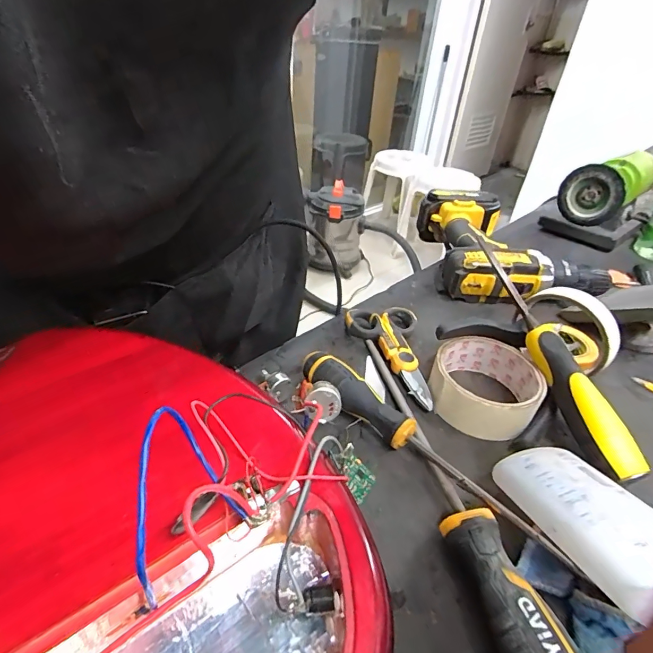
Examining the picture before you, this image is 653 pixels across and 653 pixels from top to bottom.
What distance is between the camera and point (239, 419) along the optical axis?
0.242 meters

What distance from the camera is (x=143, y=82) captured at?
15.9cm

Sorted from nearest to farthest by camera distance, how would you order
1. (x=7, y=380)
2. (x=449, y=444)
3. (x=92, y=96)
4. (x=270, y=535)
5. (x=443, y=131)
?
1. (x=92, y=96)
2. (x=270, y=535)
3. (x=7, y=380)
4. (x=449, y=444)
5. (x=443, y=131)

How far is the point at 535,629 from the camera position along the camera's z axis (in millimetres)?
195

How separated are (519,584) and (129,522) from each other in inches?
7.93

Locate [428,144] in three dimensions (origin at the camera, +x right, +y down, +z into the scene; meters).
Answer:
(0.656, -1.168, 2.615)

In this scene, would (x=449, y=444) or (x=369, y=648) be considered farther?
(x=449, y=444)

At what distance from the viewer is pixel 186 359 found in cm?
28.1

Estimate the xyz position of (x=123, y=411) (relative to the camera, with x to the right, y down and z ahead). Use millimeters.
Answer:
(-121, 51, 243)

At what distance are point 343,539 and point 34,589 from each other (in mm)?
132

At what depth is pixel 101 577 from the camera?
0.174m

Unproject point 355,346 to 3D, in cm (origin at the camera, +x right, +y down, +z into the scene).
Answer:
(2.9, 2.0, 40.6)

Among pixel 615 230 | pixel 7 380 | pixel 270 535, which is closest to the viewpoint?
pixel 270 535

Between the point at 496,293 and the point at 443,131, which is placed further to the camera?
the point at 443,131

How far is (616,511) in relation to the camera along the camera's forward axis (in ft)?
0.733

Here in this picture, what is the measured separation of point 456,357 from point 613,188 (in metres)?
0.371

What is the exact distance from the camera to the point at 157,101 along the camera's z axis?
6.74 inches

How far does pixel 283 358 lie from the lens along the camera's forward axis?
0.387 meters

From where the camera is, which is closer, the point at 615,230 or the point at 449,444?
the point at 449,444

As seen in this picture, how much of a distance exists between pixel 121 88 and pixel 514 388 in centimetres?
35.5

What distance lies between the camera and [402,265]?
2176 mm

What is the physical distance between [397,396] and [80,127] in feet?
0.908

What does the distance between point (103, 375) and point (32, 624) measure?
13.8 cm
